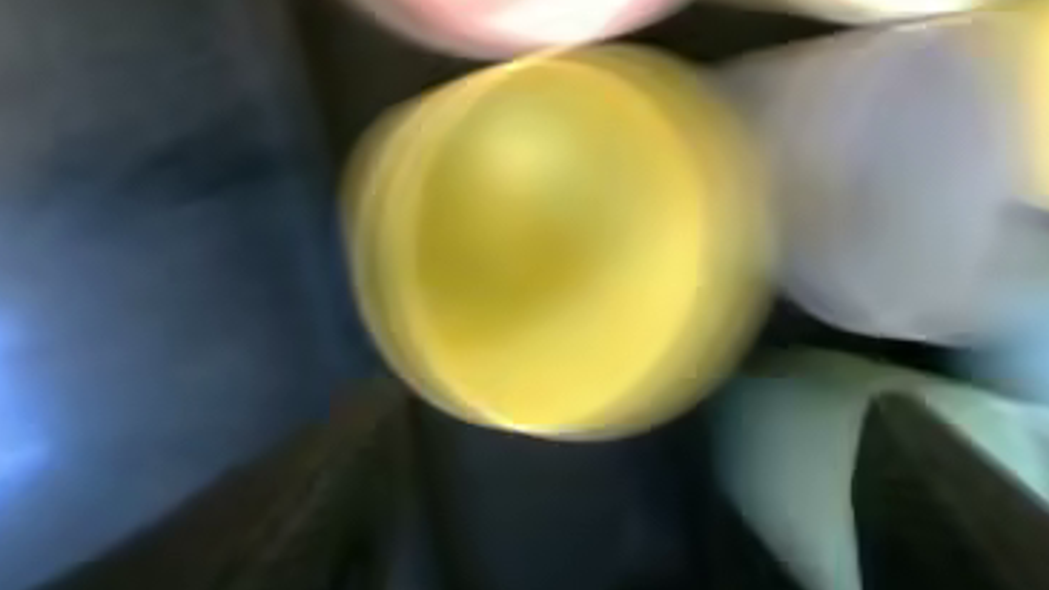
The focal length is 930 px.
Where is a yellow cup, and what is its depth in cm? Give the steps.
Position in the image: (557, 213)
Endpoints: (531, 58), (588, 437)
Apparent size = √((588 - 531)² + (437 - 58)²) = 383 px
Real size ≈ 8.1 cm
Distance = focal length × real size / apparent size = 930 × 8.1 / 383 = 19.7 cm
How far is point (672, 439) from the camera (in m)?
0.306
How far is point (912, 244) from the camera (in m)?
0.241
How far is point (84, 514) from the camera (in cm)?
23.5
